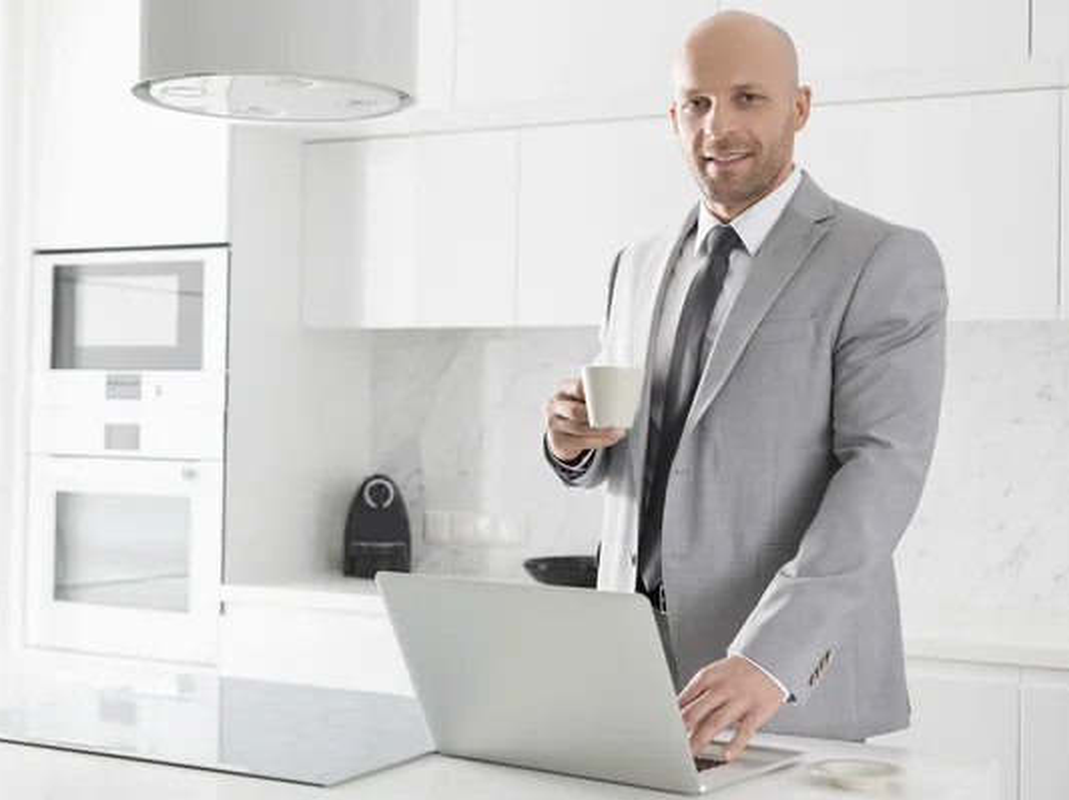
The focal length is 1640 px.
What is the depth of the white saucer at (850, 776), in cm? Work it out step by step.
Edge pixels: (809, 771), (902, 775)
True size ≈ 9.1 cm
Apparent size = √((902 - 809)² + (775 - 771)²) = 93 px
Depth = focal length × true size / apparent size = 1640 × 9.1 / 93 = 160.5 cm
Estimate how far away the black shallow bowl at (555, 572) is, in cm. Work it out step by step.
Edge pixels: (524, 568), (597, 568)
True size ≈ 16.9 cm
Apparent size = 597 - 524 = 73 px
Depth = focal length × true size / apparent size = 1640 × 16.9 / 73 = 379.7 cm
